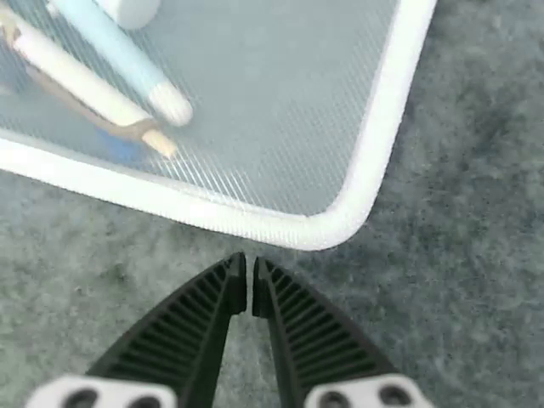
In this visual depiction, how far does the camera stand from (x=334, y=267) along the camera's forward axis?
0.461 ft

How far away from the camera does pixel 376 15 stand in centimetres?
15.3

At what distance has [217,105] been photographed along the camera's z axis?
142mm

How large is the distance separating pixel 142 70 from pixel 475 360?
6.22 inches

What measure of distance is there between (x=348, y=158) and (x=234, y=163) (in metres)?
0.043

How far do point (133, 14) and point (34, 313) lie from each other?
0.389 feet

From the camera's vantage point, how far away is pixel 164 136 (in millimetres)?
137

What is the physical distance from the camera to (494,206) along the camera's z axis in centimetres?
14.2

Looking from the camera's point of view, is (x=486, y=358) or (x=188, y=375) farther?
(x=486, y=358)

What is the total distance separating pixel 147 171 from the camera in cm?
13.5

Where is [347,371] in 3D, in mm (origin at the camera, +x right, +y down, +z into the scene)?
(14, 36, 83)

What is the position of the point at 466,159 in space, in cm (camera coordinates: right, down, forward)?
(7.0, -1.7, 14.5)

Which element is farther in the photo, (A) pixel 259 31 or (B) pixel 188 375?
(A) pixel 259 31

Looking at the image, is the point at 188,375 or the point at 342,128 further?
the point at 342,128

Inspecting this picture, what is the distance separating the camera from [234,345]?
0.138 meters

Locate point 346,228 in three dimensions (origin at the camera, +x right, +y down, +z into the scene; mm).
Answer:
(22, 8, 126)

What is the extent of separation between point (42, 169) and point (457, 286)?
0.148 meters

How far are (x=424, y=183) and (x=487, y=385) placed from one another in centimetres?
7.4

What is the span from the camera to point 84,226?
5.72 inches

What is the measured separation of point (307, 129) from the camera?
0.143m

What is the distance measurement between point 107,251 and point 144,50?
0.077m
